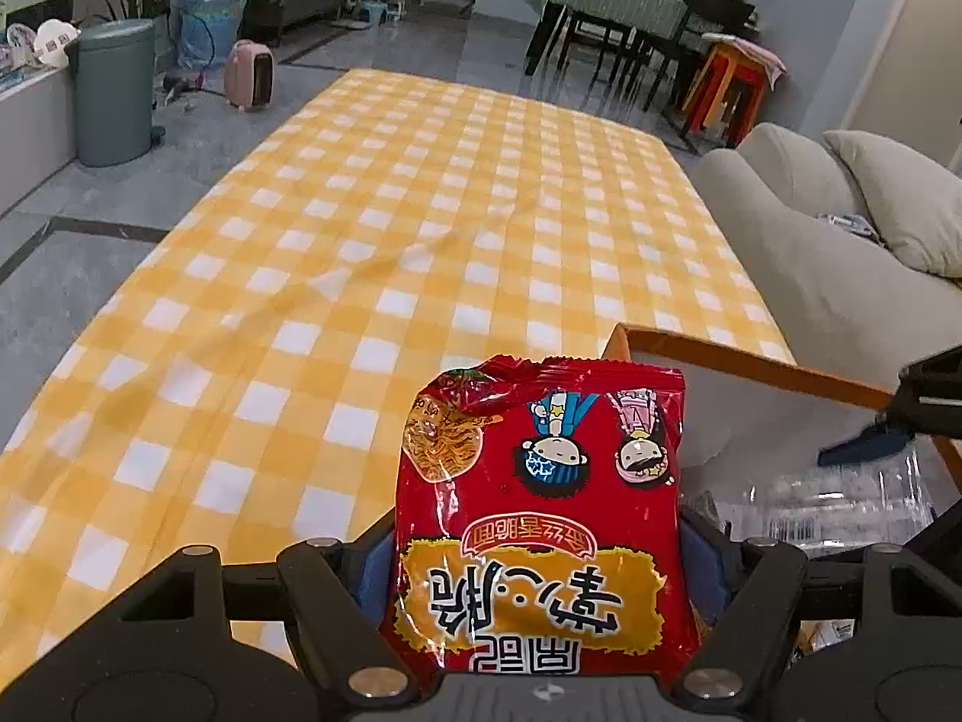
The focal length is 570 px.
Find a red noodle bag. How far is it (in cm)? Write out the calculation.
Location: (538, 545)
Endpoints: (396, 517), (677, 522)
Size in pixels = √((677 − 396)² + (522 − 517)²) = 281 px
Actual size ≈ 6.5 cm
Distance = focal length × actual size / size in pixels = 570 × 6.5 / 281 = 13.2 cm
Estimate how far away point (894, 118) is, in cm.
221.5
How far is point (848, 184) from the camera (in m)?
1.028
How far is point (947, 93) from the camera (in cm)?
209.6
